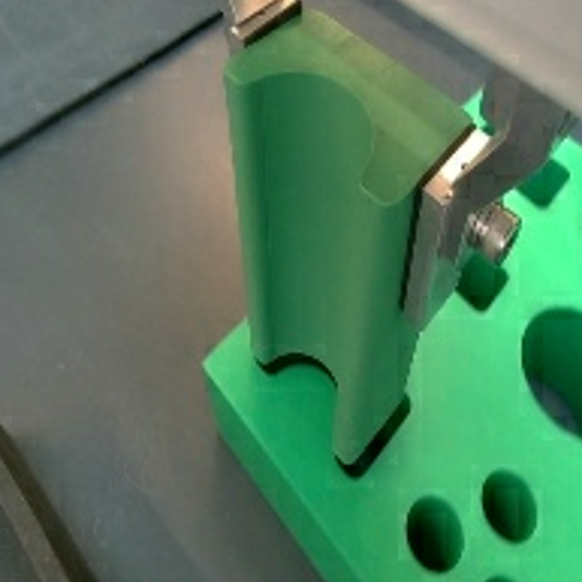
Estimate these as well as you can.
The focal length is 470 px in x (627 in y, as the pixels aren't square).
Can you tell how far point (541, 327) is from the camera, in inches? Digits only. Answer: 8.8
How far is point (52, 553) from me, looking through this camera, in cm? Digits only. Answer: 15.8
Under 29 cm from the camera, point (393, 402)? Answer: Yep.
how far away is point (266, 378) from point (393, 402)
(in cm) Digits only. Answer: 5.7
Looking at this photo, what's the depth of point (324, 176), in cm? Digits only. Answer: 14.1
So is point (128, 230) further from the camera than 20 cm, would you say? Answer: Yep.
